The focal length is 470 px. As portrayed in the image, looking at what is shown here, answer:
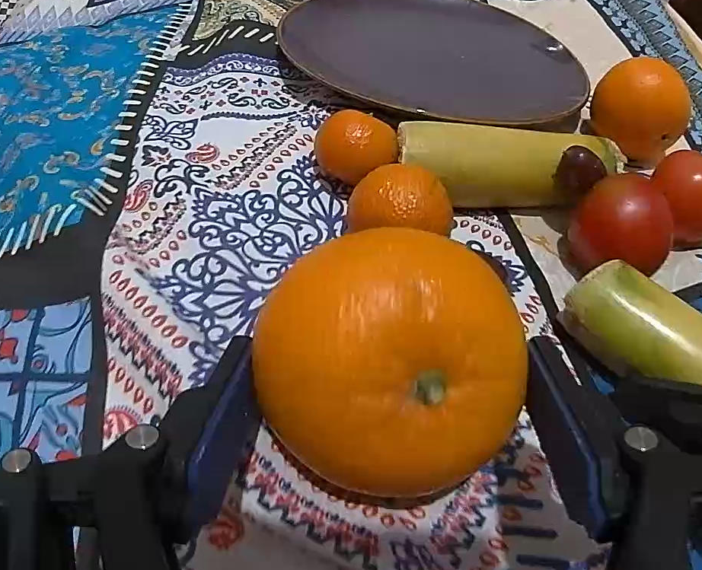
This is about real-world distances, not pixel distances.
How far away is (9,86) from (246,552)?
0.306 metres

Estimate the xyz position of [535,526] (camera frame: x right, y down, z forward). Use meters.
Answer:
(0.048, 0.068, 0.110)

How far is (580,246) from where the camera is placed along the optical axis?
0.168 m

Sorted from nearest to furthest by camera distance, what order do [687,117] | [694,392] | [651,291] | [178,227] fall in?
[694,392] < [651,291] < [178,227] < [687,117]

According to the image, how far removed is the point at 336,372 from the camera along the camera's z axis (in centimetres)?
9.0

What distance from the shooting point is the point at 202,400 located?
9.3 centimetres

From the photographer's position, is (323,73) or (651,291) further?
(323,73)

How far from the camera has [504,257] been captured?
0.179m

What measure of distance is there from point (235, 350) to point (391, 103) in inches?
5.49

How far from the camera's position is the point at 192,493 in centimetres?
7.2

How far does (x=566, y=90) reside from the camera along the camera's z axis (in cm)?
23.6

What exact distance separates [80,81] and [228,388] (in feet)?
0.817

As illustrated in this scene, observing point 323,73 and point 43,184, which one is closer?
point 43,184

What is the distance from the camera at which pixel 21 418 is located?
0.402 ft

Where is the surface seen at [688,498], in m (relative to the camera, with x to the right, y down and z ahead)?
(0.053, 0.037, 0.056)

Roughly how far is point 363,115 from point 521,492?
0.148 meters

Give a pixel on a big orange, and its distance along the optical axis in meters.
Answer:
(390,362), 0.089 meters

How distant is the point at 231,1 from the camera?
28.4cm
